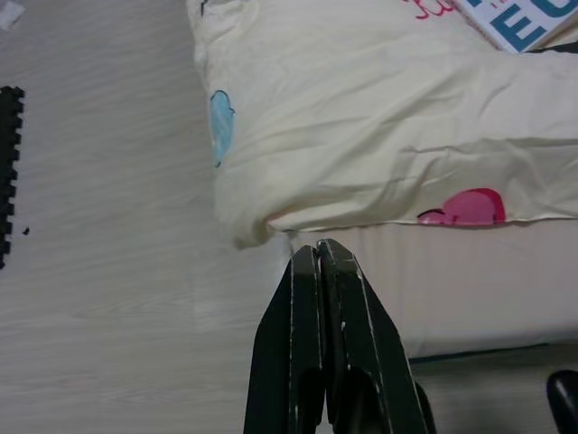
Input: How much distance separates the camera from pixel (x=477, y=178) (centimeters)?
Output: 29.5 cm
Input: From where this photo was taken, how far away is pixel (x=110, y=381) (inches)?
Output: 33.1 in
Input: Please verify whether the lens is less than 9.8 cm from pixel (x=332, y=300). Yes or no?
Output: yes
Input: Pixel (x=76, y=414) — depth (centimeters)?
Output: 84.4 cm
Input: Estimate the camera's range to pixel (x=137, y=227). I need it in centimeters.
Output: 88.6 cm
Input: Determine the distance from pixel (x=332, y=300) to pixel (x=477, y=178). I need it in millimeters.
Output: 262 mm
